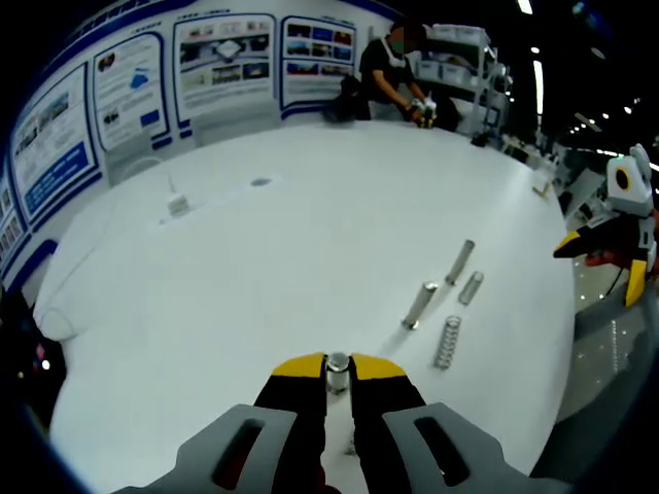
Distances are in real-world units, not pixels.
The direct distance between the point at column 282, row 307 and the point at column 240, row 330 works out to 5 centimetres.
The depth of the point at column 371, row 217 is 32 centimetres.
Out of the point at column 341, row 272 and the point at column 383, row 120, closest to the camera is the point at column 341, row 272.
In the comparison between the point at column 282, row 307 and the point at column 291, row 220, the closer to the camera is the point at column 282, row 307.
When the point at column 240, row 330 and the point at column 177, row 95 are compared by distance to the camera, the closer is the point at column 240, row 330.
